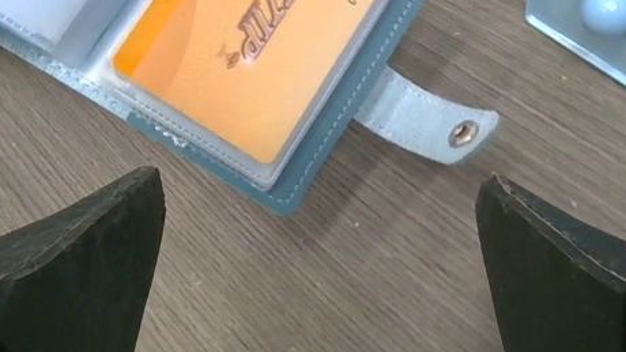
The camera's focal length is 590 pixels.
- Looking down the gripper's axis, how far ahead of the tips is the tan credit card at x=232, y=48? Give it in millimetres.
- About 42 millimeters, forward only.
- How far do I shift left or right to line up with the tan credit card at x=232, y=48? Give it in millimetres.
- Close to 25 millimeters left.
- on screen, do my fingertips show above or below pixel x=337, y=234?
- In the image, the fingertips are above pixel x=337, y=234.
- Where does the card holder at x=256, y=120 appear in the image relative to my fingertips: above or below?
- In the image, the card holder at x=256, y=120 is above the fingertips.
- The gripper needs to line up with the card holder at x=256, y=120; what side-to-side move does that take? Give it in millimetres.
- For the card holder at x=256, y=120: 19 millimeters left.
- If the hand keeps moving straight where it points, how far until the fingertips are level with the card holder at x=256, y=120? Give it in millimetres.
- About 29 millimeters, forward only.
